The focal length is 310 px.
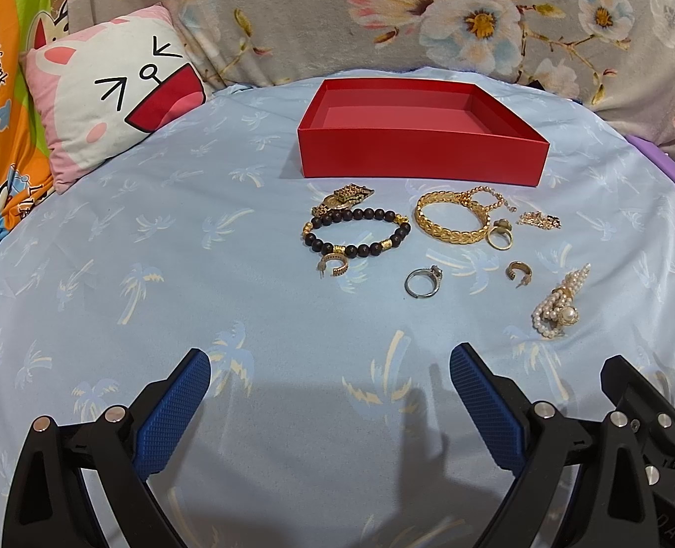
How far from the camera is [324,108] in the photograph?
380 millimetres

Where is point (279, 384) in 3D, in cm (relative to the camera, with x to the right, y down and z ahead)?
(-2.8, 5.4, 14.0)

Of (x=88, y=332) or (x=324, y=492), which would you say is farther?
(x=88, y=332)

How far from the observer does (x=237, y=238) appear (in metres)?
0.217

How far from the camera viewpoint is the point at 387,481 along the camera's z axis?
105 mm

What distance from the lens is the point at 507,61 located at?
1.479 ft

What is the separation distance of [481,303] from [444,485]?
0.104m

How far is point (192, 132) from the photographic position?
0.413 metres

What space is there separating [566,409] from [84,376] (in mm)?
276

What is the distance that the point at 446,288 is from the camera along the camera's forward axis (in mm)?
175

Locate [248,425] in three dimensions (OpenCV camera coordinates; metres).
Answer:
(-0.041, 0.071, 0.125)

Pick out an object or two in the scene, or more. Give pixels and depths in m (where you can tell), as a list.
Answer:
- pink-and-white cat pillow (113,91): 0.343 m
- gold chain bangle (452,223)
- pearl bracelet (558,305)
- empty red box (421,156): 0.249 m
- silver ring (421,280)
- floral blanket (426,7): 0.391 m

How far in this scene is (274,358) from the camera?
150mm

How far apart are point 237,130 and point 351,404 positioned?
1.313 ft

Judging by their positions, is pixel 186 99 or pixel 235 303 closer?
pixel 235 303

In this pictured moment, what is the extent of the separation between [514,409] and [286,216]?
20.4 centimetres

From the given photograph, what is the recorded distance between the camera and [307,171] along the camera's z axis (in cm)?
27.0

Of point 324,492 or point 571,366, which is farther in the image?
point 571,366
